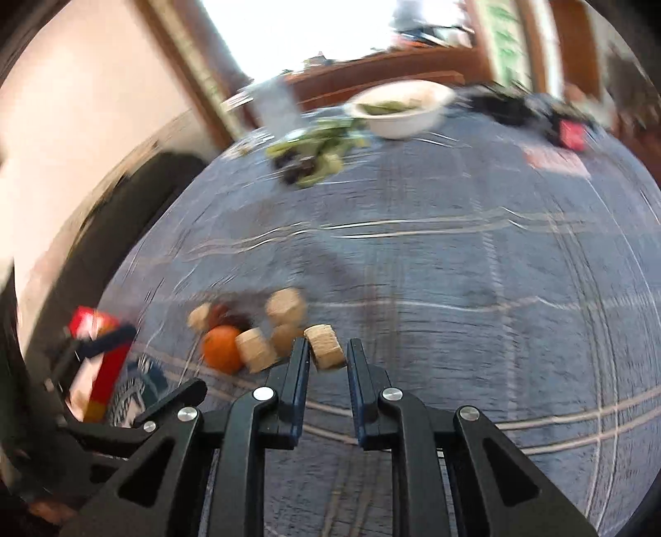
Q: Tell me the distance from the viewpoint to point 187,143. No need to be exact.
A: 130 centimetres
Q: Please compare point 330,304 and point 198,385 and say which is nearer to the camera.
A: Point 198,385
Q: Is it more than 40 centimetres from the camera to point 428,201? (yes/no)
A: No
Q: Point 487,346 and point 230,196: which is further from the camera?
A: Point 230,196
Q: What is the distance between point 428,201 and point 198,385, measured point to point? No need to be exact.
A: 23 centimetres
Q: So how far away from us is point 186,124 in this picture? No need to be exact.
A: 125 centimetres
